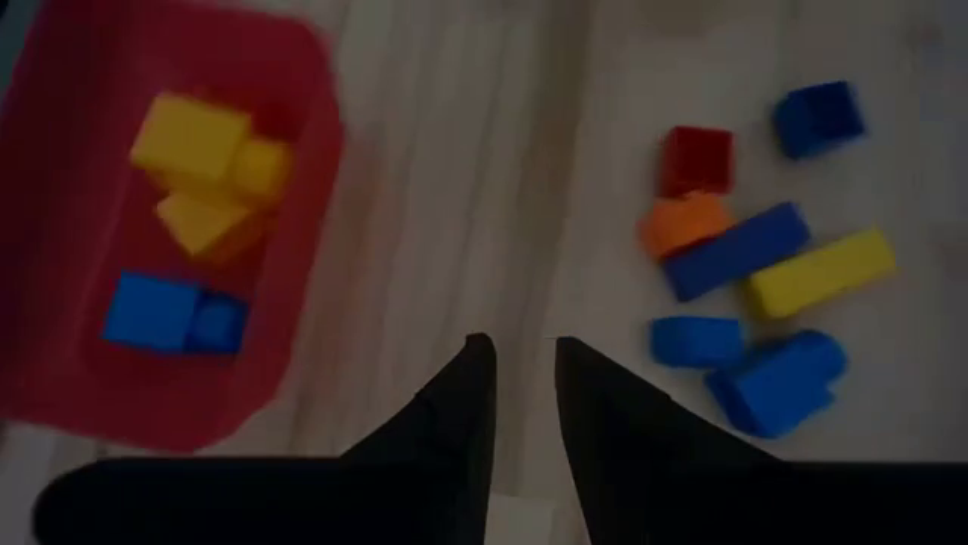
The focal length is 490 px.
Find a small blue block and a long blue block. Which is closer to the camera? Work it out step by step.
Small blue block: at (698, 342), depth ≈ 23.0 cm
Long blue block: at (764, 241), depth ≈ 25.3 cm
Depths: 23.0 < 25.3
Closer to the camera: small blue block
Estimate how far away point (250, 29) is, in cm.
21.7
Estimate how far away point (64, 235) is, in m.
0.240
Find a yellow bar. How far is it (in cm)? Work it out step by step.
Pixel: (838, 267)
Opposite edges: (813, 251), (831, 297)
Size in pixels = √((831 − 813)² + (297 − 251)²) = 49 px
Real size ≈ 2.6 cm
Depth = focal length × real size / size in pixels = 490 × 2.6 / 49 = 26.0 cm
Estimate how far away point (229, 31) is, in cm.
22.1
